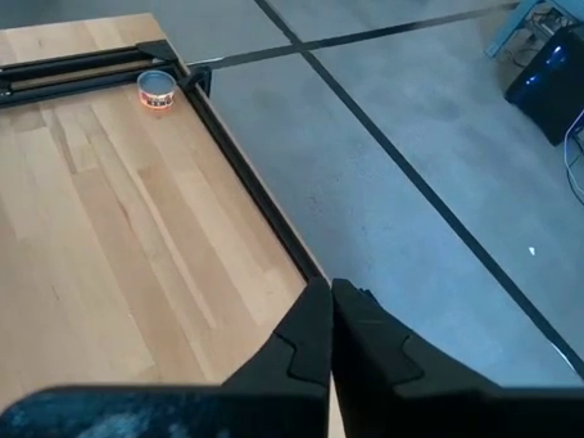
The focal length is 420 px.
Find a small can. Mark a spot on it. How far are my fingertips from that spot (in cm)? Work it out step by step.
Where the fingertips would meet: pixel (324, 298), depth ~ 10.9 cm
Small can: pixel (155, 81), depth ~ 73.6 cm
Ahead = object depth - fingertip depth = 73.6 - 10.9 = 62.7 cm
Right of the fingertips ~ -23.7 cm
Down from the fingertips ~ -27.7 cm
Straight-line distance = sqrt(ahead**2 + right**2 + down**2) = sqrt(62.7**2 + (-23.7)**2 + (-27.7)**2) = 72.5 cm
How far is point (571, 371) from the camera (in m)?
1.677
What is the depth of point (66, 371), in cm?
48.9
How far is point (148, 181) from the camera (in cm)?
65.7
